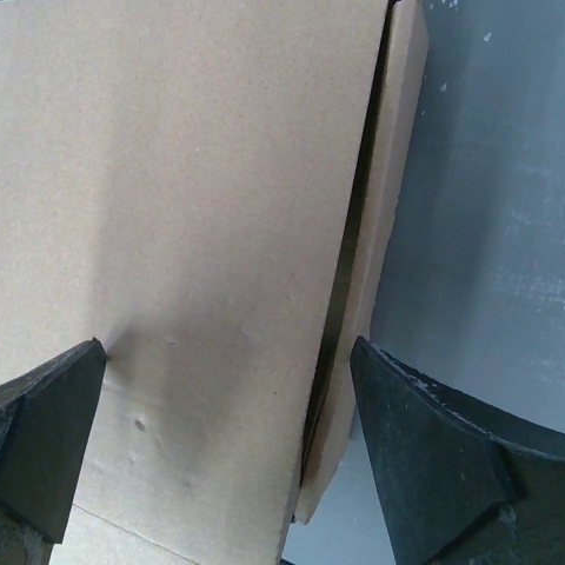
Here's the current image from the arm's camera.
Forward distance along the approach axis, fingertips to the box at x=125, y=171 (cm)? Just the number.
5.3
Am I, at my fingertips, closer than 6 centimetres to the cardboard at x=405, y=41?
no
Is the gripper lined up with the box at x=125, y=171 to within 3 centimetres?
no
